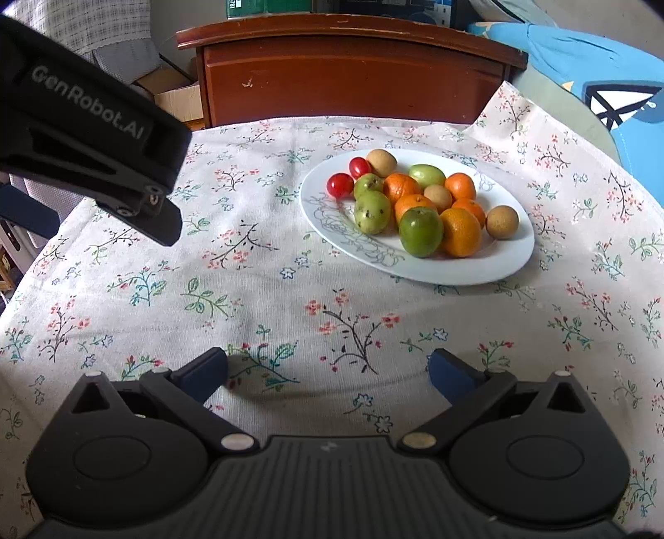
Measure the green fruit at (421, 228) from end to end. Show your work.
Physical size ~ 3.3 cm
Endpoints: (421, 206), (421, 257)
Apparent size = 257 - 206 = 51 px
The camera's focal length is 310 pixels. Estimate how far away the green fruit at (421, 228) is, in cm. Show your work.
Depth = focal length * physical size / apparent size = 310 * 3.3 / 51 = 20.1 cm
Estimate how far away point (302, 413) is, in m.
0.14
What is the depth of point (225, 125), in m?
0.40
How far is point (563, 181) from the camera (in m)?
0.27
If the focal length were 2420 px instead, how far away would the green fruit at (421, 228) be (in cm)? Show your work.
Depth = focal length * physical size / apparent size = 2420 * 3.3 / 51 = 156.6 cm
